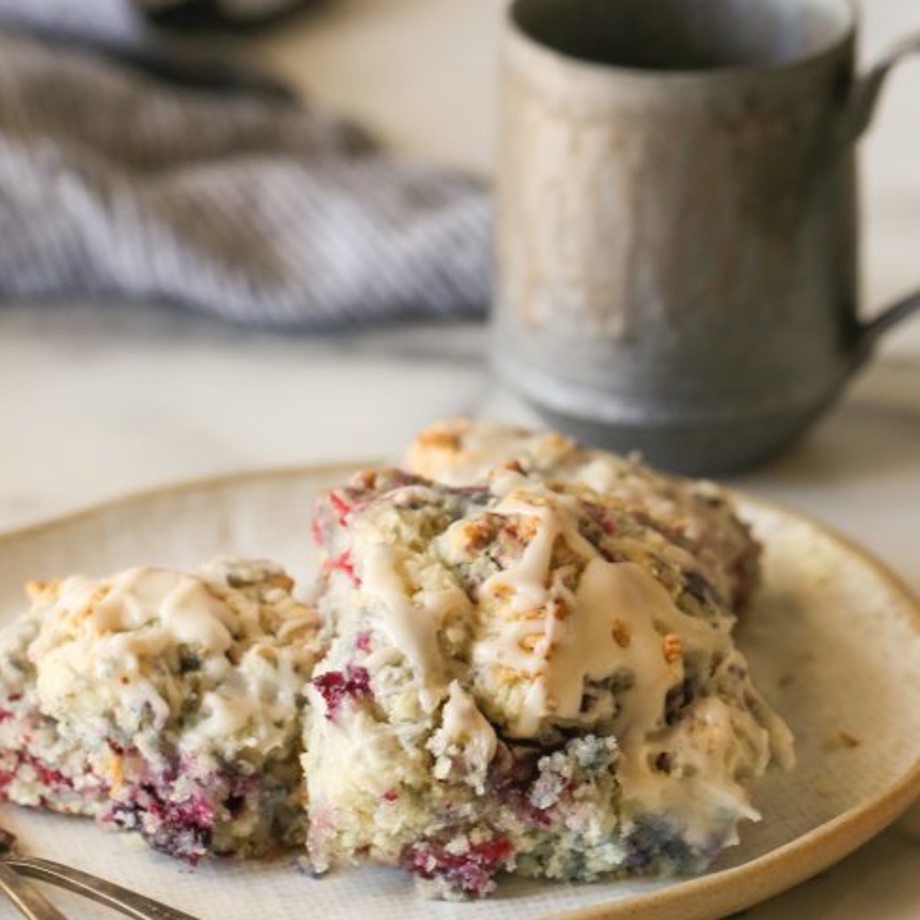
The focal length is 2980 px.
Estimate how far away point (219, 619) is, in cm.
53.4
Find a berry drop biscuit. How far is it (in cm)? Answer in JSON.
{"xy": [522, 689], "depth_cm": 50.5}
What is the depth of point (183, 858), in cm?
52.8
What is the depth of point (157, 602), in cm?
53.8
